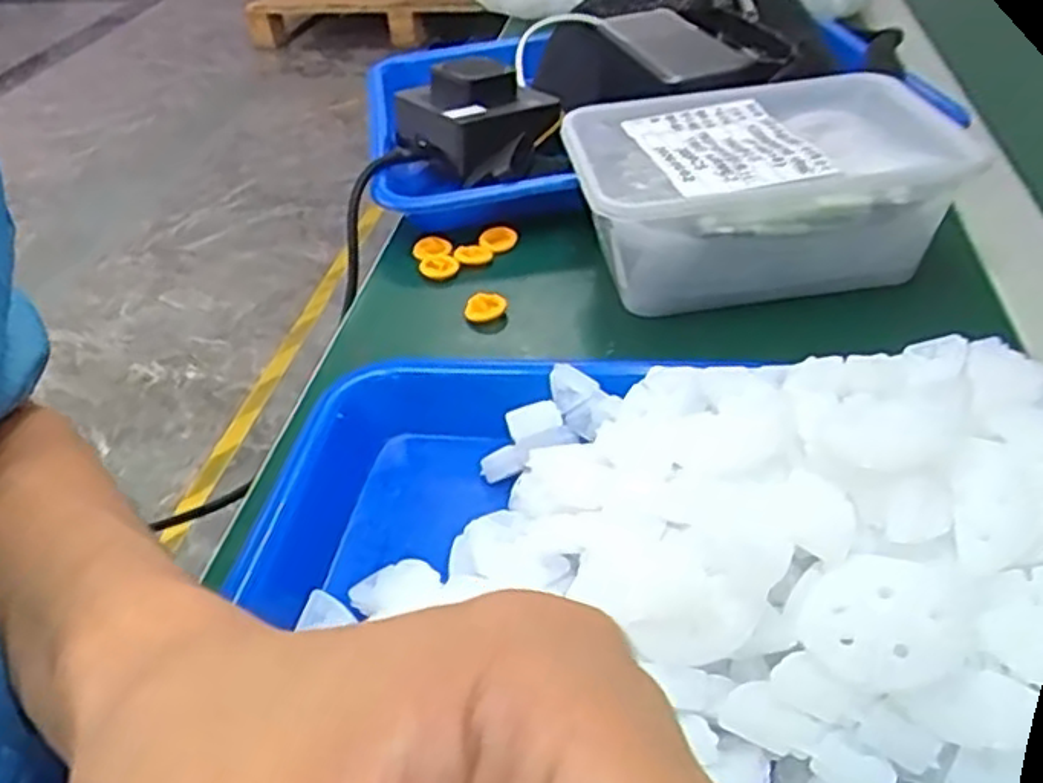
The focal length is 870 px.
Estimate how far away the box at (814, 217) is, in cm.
41.5
